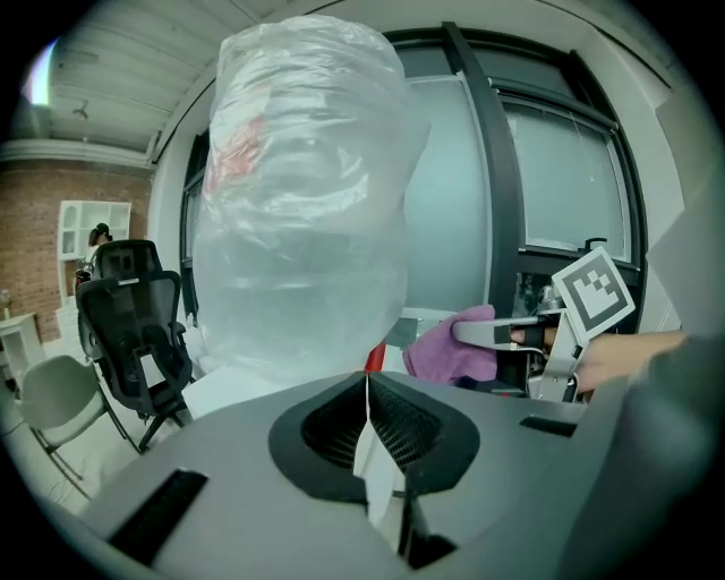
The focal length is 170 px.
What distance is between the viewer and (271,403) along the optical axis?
6.7 centimetres

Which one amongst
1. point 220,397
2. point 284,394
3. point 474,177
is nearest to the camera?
point 284,394

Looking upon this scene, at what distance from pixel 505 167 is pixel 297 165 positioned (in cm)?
74.6

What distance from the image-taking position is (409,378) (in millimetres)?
95

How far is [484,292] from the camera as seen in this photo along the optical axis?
59.8 centimetres

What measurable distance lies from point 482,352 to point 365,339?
14.1 cm

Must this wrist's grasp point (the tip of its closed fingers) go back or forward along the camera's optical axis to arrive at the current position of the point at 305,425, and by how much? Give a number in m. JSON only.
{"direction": "back", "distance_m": 0.055}

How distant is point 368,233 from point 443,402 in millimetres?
116

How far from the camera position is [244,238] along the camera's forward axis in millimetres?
100

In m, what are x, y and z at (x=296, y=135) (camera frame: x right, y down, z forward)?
(-0.047, -0.105, 0.089)

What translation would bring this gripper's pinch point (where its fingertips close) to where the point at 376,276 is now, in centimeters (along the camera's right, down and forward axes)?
(0.2, -6.4, 3.7)

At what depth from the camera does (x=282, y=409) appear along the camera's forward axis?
0.206 ft

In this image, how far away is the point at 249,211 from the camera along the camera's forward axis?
9.6 cm

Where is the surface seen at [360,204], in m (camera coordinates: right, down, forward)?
(-0.003, -0.061, 0.116)

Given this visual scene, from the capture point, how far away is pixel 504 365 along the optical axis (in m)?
0.17

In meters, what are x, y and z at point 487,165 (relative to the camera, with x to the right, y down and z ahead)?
(0.468, -0.471, 0.484)

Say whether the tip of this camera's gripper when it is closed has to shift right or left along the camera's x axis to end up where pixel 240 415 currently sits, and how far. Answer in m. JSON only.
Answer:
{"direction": "left", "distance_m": 0.062}

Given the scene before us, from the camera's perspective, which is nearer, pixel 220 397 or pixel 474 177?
pixel 220 397

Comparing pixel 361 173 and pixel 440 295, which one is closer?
pixel 361 173

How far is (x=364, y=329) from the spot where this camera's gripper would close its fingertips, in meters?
0.05

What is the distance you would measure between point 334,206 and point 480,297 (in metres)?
0.70

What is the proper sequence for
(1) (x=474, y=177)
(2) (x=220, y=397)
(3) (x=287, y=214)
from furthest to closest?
(1) (x=474, y=177) > (2) (x=220, y=397) > (3) (x=287, y=214)

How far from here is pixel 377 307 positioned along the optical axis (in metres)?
0.16

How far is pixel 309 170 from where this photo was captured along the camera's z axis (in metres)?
0.10

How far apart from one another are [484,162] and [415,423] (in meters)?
0.84

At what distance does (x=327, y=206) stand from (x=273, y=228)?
3.9 cm

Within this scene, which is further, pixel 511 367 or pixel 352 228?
pixel 511 367
